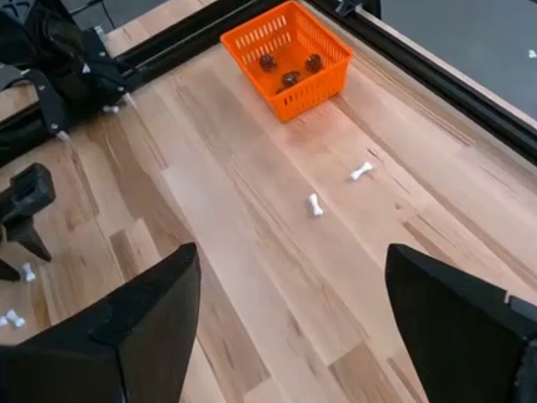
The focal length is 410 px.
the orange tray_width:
11.5 centimetres
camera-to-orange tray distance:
56.1 centimetres
